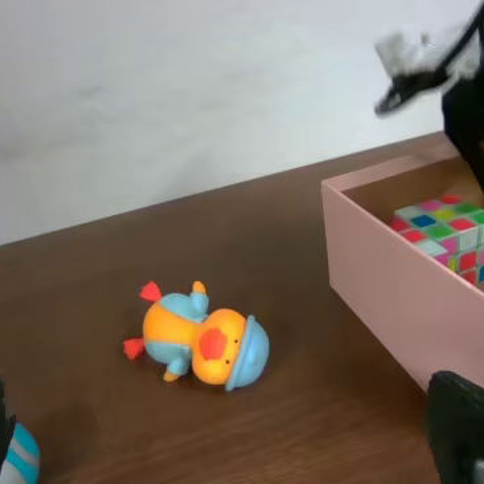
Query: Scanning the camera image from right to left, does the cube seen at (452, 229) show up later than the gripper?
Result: no
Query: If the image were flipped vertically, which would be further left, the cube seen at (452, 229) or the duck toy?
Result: the duck toy
